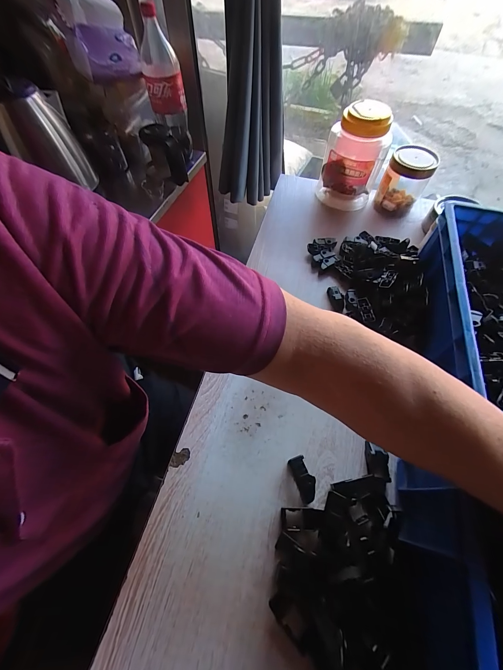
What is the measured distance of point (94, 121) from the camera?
2.171 ft

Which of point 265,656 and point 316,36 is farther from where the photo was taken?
point 316,36

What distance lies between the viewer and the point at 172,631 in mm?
263

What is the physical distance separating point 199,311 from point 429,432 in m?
0.181

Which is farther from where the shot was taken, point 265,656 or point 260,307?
point 265,656

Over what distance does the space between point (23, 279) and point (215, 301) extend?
4.08 inches

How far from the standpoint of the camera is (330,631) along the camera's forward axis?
0.787 feet

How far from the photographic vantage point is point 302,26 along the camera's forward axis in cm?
62.1

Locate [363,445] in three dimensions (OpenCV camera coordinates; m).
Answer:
(0.145, 0.144, 0.344)

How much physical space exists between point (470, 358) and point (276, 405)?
22.8 centimetres

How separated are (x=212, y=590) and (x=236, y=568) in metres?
0.030

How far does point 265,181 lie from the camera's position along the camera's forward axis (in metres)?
0.744

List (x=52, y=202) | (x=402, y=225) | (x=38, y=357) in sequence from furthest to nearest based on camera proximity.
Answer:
(x=402, y=225) → (x=38, y=357) → (x=52, y=202)

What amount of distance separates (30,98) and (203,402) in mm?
628

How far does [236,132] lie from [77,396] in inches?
27.62

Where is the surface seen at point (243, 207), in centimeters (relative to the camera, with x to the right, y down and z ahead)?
(-3.1, -51.8, 108.2)

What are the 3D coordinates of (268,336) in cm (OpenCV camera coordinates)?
(1.2, 0.1, 18.8)

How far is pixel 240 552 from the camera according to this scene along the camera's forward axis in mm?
297

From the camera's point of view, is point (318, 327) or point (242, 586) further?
point (242, 586)

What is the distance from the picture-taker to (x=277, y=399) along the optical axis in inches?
14.81

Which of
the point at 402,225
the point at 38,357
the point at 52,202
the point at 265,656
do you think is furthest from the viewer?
the point at 402,225

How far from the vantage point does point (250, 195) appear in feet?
2.444

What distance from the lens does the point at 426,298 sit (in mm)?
402
